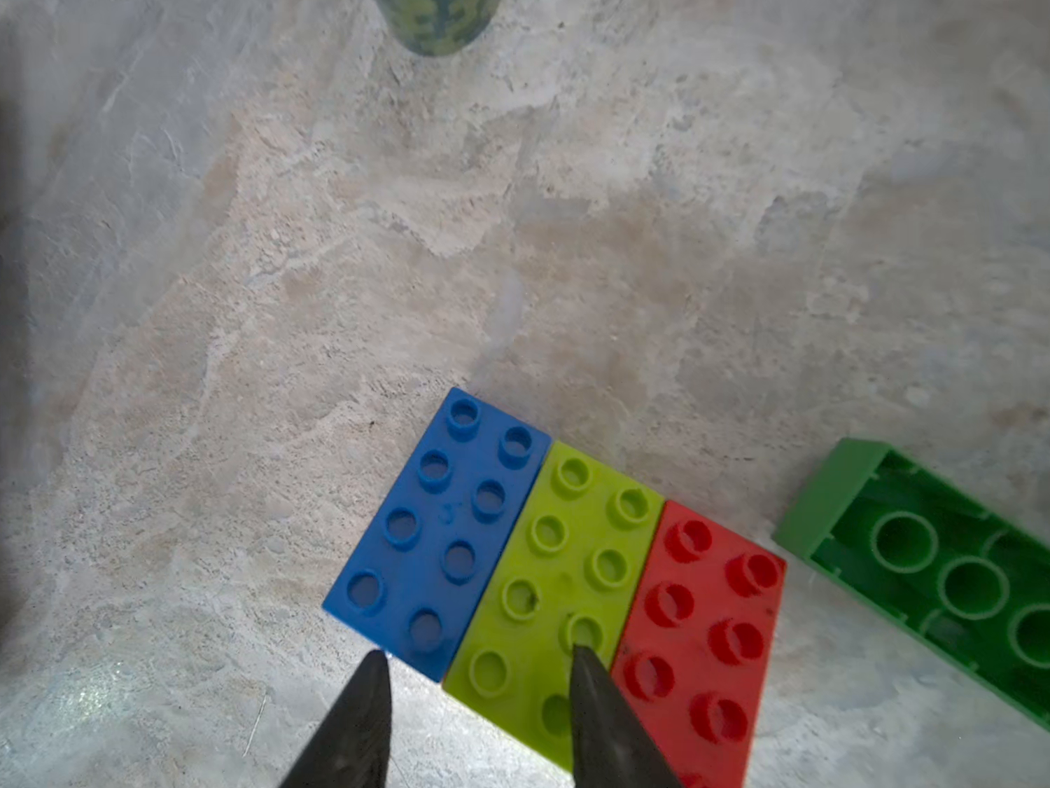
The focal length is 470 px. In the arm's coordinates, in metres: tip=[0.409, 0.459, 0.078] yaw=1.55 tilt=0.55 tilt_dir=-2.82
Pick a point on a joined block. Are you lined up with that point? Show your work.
Joined block: pixel (547, 597)
Spot straight below the gripper: (483, 652)
Error right in the image ≈ 0.014 m
Error up in the image ≈ 0.009 m
Image right, in the arm's axes = (cos(yaw), sin(yaw)) = (cos(1.55), sin(1.55)) = (0.021, 1.000)
Image up, in the arm's axes = (-sin(yaw), cos(yaw)) = (-1.000, 0.021)
Move = error right · image right + error up · image up = 0.014 · (0.021, 1.000) + 0.009 · (-1.000, 0.021) = (-0.009, 0.014) m
New position = tip + move = (0.409, 0.459) + (-0.009, 0.014) = (0.400, 0.473) m
Length of the move = √((-0.009)² + 0.014²) = 0.017 m
Lined up (within 0.02 m)? 0.017 < 0.02, so yes
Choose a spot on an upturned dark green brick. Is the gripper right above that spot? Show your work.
Upturned dark green brick: pixel (970, 590)
Spot straight below the gripper: (483, 652)
Error right in the image ≈ 0.104 m
Error up in the image ≈ 0.013 m
Image right, in the arm's axes = (cos(yaw), sin(yaw)) = (cos(1.55), sin(1.55)) = (0.021, 1.000)
Image up, in the arm's axes = (-sin(yaw), cos(yaw)) = (-1.000, 0.021)
Move = error right · image right + error up · image up = 0.104 · (0.021, 1.000) + 0.013 · (-1.000, 0.021) = (-0.011, 0.104) m
New position = tip + move = (0.409, 0.459) + (-0.011, 0.104) = (0.398, 0.563) m
Length of the move = √((-0.011)² + 0.104²) = 0.105 m
Lined up (within 0.02 m)? 0.105 ≥ 0.02, so no
